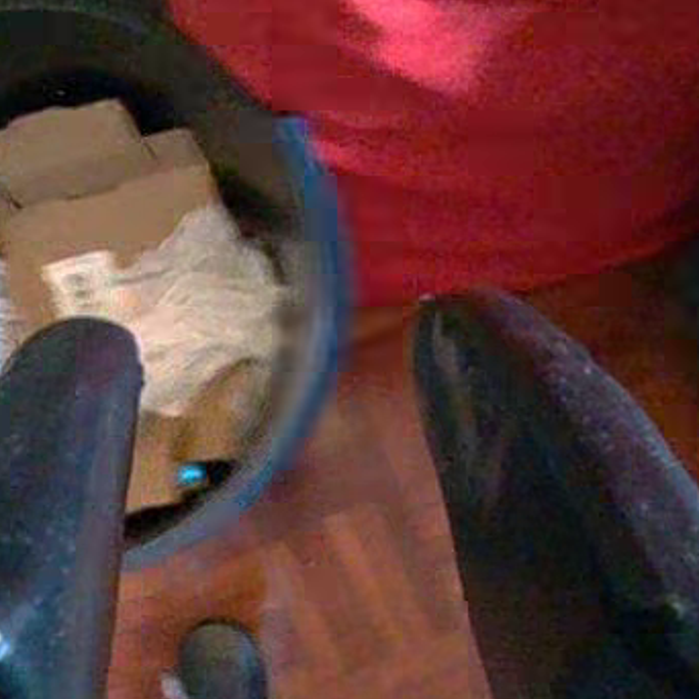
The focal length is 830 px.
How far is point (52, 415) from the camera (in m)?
0.069
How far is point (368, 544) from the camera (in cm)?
64.8
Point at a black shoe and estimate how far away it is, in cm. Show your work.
Location: (219, 661)
Edge pixels: (182, 687), (266, 687)
Size in the image = 266 - 182 = 84 px
Physical size ≈ 6.1 cm
Distance = focal length × physical size / size in the image = 830 × 6.1 / 84 = 60.3 cm
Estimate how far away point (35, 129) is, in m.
0.481
